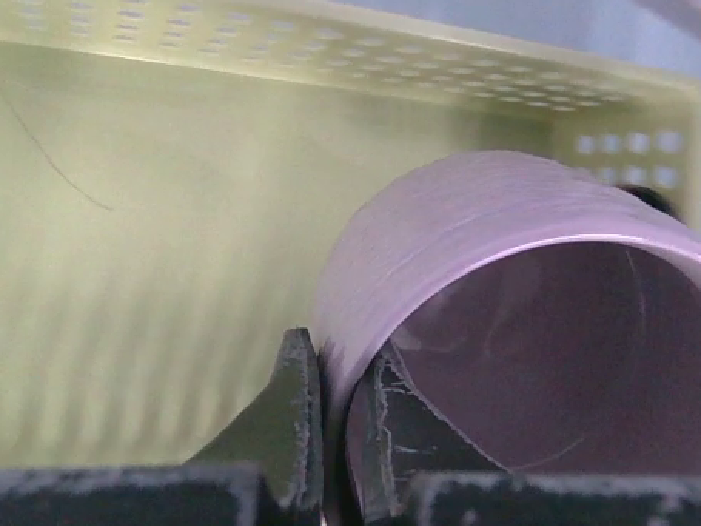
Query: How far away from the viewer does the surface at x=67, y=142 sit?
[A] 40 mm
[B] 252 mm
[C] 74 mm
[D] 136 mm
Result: [B]
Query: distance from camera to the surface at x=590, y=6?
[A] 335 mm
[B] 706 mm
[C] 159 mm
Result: [A]
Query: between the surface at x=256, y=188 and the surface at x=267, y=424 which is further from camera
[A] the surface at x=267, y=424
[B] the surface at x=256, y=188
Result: [B]
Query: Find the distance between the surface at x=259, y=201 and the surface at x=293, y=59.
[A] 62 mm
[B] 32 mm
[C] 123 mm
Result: [A]
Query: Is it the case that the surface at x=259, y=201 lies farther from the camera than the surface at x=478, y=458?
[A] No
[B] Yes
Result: [B]
